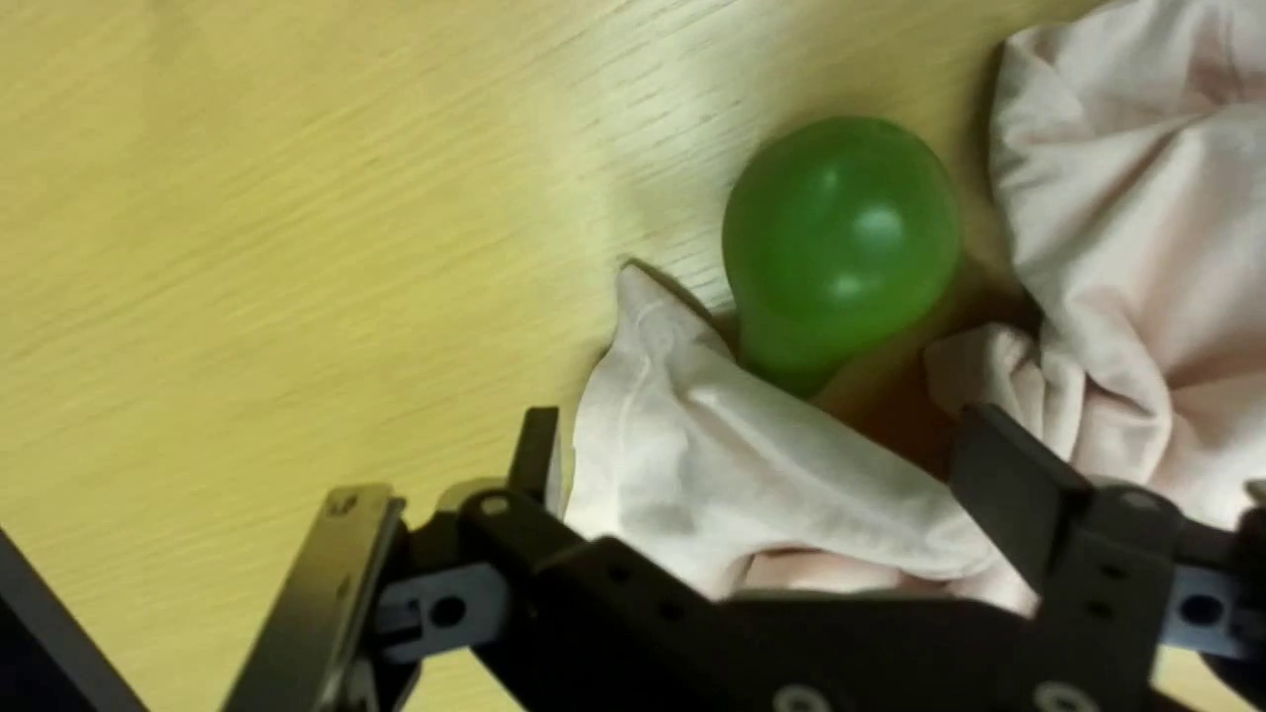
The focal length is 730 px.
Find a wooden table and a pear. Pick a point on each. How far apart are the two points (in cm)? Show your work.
Wooden table: at (298, 248), depth: about 28.6 cm
Pear: at (842, 238), depth: about 18.9 cm
Difference across the image: about 18.7 cm
Depth difference = 28.6 - 18.9 = 9.7 cm
Total distance = sqrt(difference across the image^2 + depth difference^2) = sqrt(18.7^2 + 9.7^2) = 21.1 cm
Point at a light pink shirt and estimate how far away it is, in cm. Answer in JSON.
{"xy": [692, 445], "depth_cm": 24.8}
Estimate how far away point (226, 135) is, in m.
0.273
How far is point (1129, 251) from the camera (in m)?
0.201
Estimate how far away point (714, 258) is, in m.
0.260
